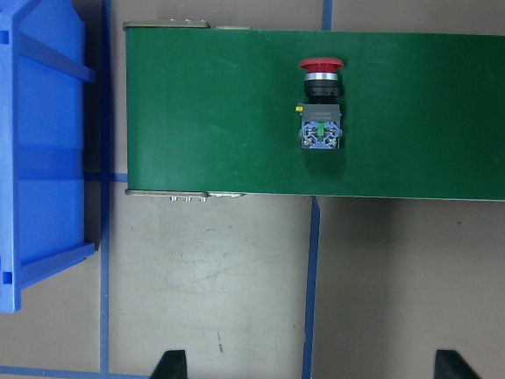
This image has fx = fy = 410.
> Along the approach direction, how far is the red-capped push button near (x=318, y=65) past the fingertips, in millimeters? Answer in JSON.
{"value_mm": 232}
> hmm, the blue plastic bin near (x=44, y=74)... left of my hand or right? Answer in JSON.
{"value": "left"}
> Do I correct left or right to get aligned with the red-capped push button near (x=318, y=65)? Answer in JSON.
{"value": "right"}
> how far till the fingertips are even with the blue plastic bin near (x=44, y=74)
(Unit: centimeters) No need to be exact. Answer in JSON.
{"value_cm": 22}
